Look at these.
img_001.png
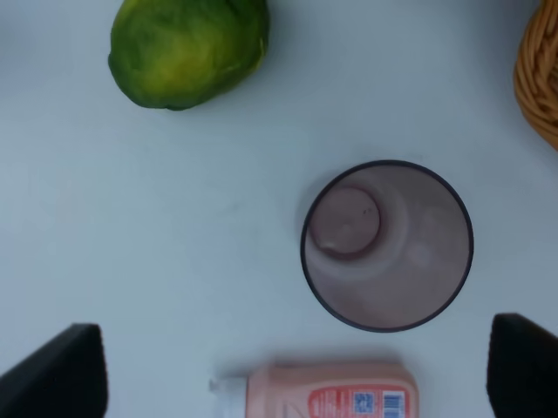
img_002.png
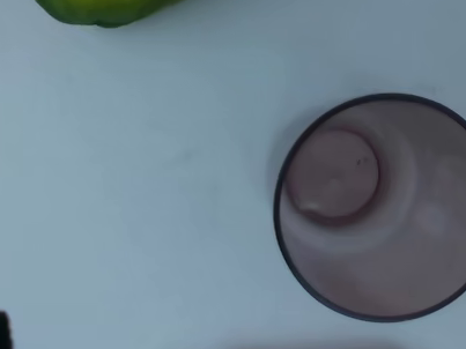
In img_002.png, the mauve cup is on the right.
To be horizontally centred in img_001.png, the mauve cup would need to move left.
